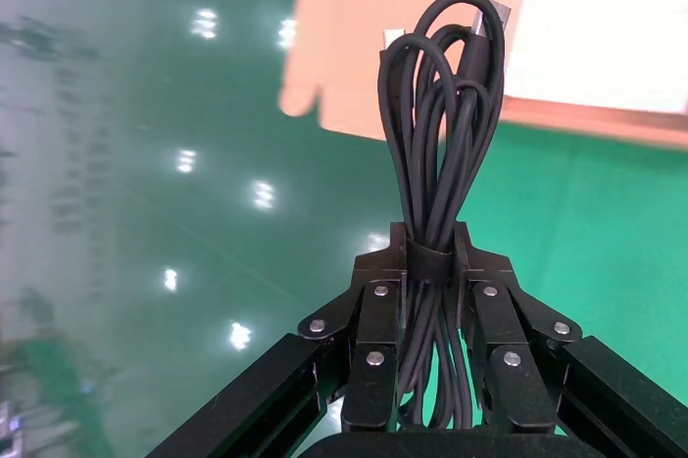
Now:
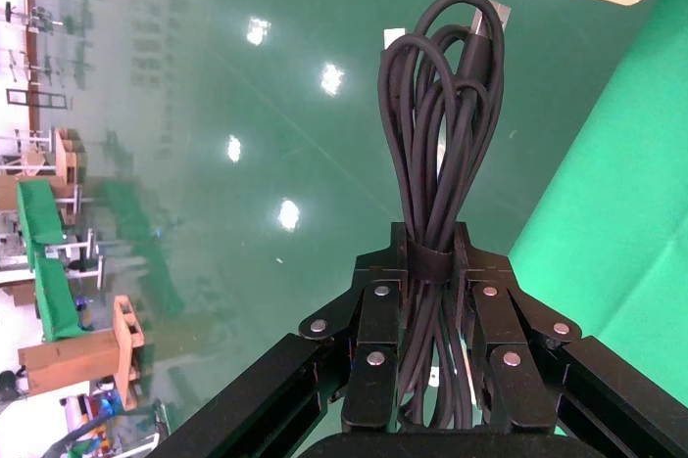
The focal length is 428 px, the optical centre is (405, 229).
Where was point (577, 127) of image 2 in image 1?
hidden
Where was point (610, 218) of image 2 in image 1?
hidden
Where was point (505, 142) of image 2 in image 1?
hidden
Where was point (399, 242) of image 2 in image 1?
on the gripper
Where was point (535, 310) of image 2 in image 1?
on the gripper
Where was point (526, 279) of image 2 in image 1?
hidden
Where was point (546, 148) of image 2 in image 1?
hidden
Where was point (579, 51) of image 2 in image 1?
hidden
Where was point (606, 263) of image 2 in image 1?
hidden
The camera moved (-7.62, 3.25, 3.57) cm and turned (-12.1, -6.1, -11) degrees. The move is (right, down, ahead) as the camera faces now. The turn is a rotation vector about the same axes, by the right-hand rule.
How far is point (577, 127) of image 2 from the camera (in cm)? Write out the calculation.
In image 1: hidden, so can't triangulate
Depth by eye ≈ 39.3 cm
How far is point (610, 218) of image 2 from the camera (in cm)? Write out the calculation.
In image 1: hidden, so can't triangulate
Depth by eye ≈ 38.5 cm
